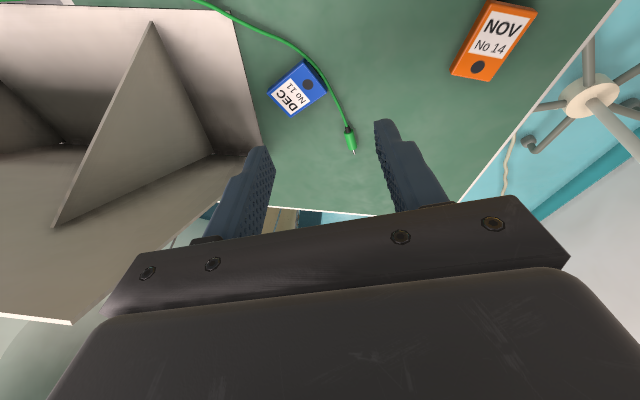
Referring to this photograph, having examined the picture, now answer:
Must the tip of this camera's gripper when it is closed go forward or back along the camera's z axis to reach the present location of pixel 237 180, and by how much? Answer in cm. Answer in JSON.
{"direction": "back", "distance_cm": 2.7}

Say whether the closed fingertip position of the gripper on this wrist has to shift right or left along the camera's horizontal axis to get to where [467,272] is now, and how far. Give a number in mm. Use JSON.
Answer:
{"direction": "right", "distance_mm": 30}

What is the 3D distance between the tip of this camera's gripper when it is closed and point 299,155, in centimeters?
23.2

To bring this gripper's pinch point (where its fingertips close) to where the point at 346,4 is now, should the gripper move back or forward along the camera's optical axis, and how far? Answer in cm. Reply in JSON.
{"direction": "forward", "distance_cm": 7.1}

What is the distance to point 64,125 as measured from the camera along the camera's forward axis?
37.4 cm

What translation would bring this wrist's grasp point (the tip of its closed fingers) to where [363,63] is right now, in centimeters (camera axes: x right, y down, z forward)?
(4.5, -11.3, 11.0)

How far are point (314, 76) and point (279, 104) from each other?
0.056m

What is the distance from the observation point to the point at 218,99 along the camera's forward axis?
1.014ft

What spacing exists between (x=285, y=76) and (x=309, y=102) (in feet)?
0.126

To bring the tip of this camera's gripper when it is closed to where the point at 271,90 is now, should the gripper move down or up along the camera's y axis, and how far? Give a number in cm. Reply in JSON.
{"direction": "up", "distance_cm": 9.4}

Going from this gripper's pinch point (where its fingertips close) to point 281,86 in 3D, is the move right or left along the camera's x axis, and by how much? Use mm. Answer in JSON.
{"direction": "left", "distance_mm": 44}

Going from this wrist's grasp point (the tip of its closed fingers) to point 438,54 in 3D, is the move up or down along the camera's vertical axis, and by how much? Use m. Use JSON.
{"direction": "up", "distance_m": 0.114}

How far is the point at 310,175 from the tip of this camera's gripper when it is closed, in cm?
26.2

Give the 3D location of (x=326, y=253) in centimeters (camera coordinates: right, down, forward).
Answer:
(0.2, 1.3, 6.1)

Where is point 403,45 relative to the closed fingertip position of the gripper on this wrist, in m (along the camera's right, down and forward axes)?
(0.082, -0.121, 0.092)

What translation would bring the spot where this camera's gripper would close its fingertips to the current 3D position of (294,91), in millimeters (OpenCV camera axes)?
(-30, -92, 131)

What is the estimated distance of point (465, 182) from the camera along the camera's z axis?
386 mm

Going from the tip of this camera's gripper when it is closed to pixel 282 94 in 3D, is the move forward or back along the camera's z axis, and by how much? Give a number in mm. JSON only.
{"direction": "forward", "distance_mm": 135}

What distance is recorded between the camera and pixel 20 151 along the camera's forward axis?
0.352 metres

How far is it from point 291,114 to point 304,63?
6.5 cm
